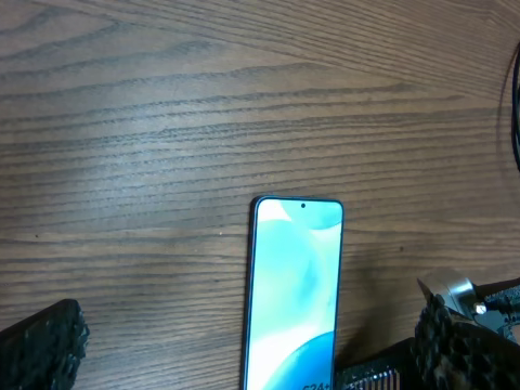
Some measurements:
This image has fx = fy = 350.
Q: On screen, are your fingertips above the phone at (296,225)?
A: no
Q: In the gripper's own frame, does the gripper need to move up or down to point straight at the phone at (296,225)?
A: down
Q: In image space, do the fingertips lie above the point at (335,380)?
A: yes
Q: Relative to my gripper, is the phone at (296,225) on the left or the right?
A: right
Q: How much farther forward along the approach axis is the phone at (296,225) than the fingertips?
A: approx. 0.145 metres
